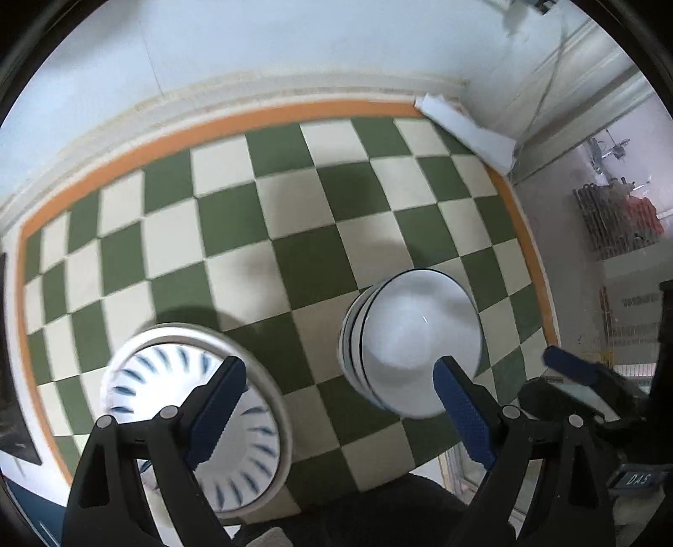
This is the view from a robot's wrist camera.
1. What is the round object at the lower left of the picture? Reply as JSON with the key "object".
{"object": "white plate with blue marks around the rim"}
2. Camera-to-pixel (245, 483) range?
190 millimeters
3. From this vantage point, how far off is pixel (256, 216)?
271 millimeters
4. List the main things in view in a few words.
Checked mat, patterned plate, stacked white bowls, gripper arms
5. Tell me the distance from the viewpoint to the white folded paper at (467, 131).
346 millimeters
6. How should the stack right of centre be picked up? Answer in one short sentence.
Grip the whole stack gently by its sides and keep it level so the pieces don't slide apart.
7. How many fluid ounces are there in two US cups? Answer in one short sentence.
Two US cups hold 16 US fluid ounces.
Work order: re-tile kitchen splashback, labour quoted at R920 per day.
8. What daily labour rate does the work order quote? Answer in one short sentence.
The work order quotes labour at R920 per day.
